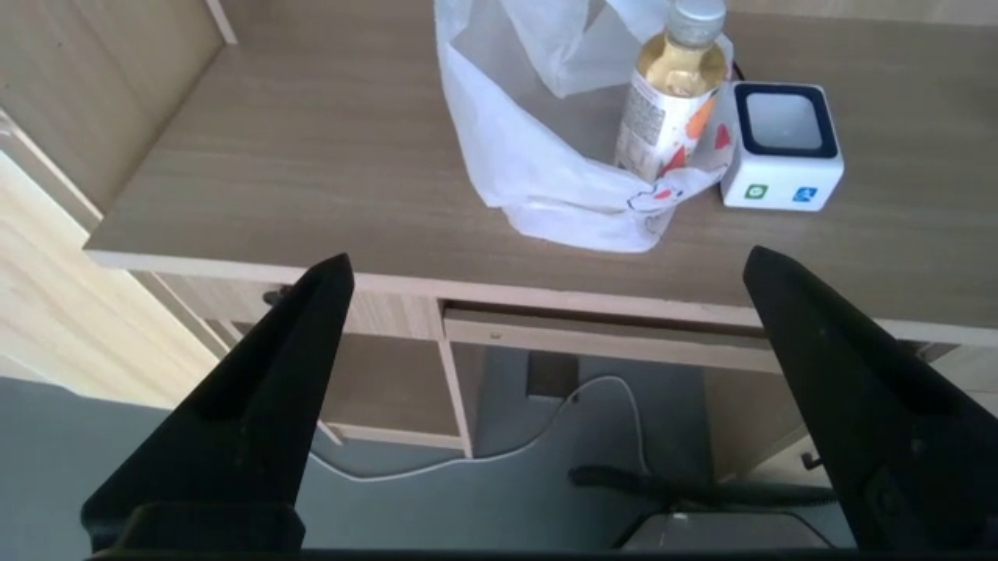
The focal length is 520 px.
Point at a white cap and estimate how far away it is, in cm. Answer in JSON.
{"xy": [694, 24], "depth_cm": 36.1}
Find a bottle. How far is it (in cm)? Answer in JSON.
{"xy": [680, 70], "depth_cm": 38.7}
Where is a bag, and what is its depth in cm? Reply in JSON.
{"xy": [538, 56], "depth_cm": 54.6}
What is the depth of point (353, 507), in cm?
100.2
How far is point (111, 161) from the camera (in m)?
0.514
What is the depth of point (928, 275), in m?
0.456
